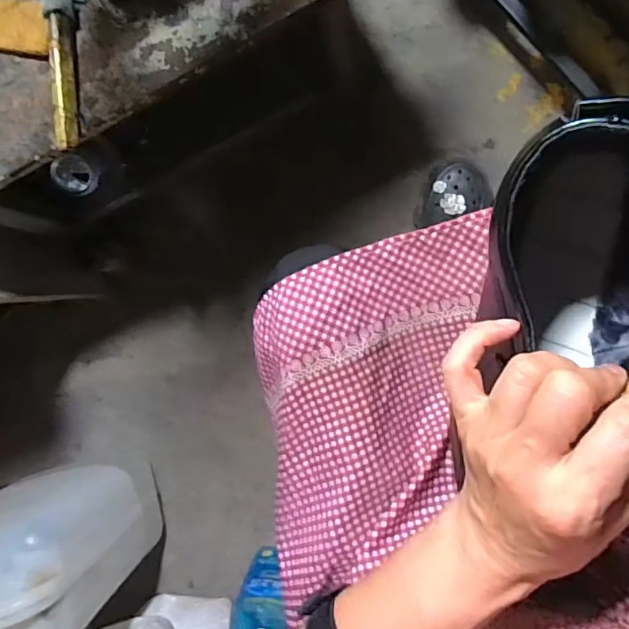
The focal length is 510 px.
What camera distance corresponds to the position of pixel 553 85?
768mm

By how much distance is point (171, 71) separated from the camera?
0.44m

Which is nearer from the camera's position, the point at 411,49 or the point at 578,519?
the point at 578,519

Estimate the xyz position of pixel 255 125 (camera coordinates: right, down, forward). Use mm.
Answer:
(-82, -268, 681)

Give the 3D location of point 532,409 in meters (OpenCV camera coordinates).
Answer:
(0.085, 0.034, 0.205)

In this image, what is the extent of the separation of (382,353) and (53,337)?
0.73 metres

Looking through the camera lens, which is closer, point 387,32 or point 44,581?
point 44,581

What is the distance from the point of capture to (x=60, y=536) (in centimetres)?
62.9

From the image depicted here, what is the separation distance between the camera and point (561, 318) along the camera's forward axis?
33.1 cm

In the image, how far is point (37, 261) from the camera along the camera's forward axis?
69.9 cm

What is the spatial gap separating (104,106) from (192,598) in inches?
29.46

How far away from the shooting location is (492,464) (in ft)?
0.73

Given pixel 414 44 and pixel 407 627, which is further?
pixel 414 44

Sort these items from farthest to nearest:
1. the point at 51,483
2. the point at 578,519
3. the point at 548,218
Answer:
the point at 51,483
the point at 548,218
the point at 578,519

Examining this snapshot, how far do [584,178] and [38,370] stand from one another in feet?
3.08

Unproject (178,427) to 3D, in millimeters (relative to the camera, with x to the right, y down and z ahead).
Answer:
(-218, 171, 861)

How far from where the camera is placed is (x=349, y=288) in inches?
16.11

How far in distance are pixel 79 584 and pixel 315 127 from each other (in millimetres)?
619

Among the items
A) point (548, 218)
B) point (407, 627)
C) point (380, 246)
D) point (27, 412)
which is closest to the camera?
point (407, 627)

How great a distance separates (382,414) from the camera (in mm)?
411

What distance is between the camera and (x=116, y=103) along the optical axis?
45.1 cm

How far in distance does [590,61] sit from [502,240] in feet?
2.55

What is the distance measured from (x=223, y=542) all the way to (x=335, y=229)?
0.53 meters
